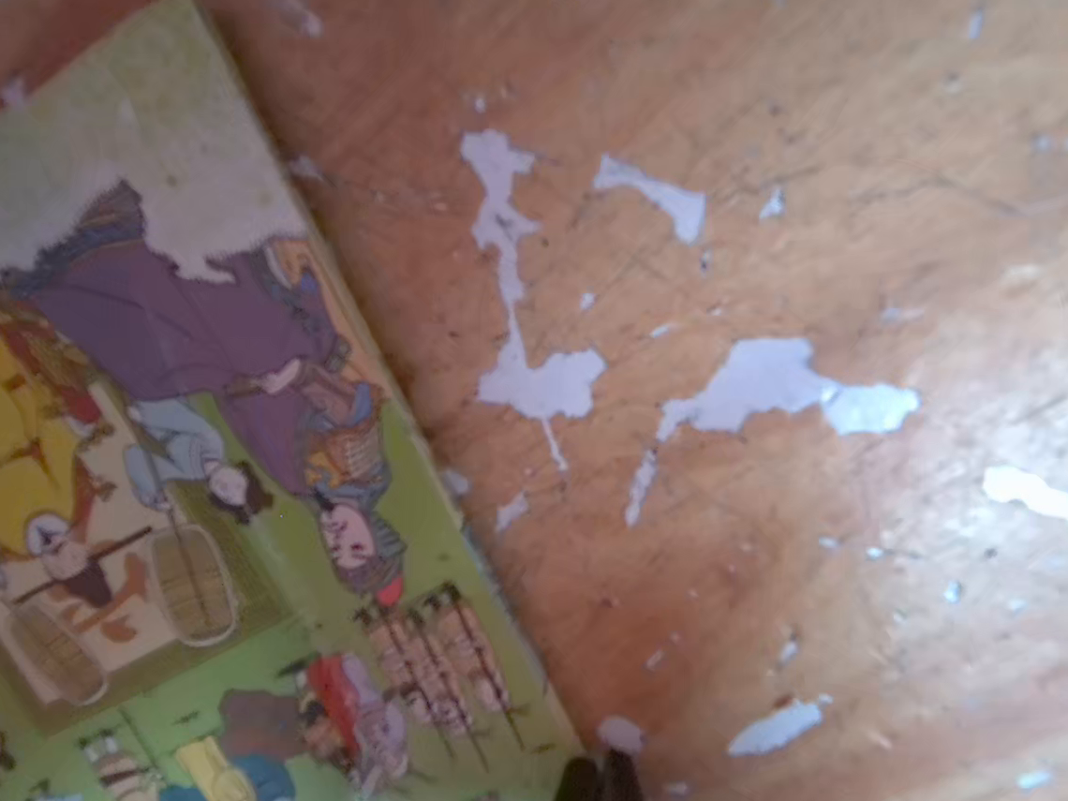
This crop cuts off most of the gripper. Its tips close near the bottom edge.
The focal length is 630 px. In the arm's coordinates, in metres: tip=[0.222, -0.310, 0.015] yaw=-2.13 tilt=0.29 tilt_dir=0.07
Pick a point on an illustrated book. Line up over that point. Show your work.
Illustrated book: pixel (69, 571)
Where the gripper would land: (592, 769)
Gap right in the picture ≈ -0.080 m
Gap up in the picture ≈ 0.029 m
Picture right, in the arm's axes = (cos(yaw), sin(yaw)) = (cos(-2.13), sin(-2.13)) = (-0.531, -0.848)
Picture up, in the arm's axes = (-sin(yaw), cos(yaw)) = (0.848, -0.531)
Move = gap right · picture right + gap up · picture up = -0.080 · (-0.531, -0.848) + 0.029 · (0.848, -0.531) = (0.067, 0.052) m
New position = tip + move = (0.222, -0.310) + (0.067, 0.052) = (0.289, -0.258) m
Length of the move = √(0.067² + 0.052²) = 0.085 m
Lined up before moving (within 0.02 m)? 0.085 ≥ 0.02, so no
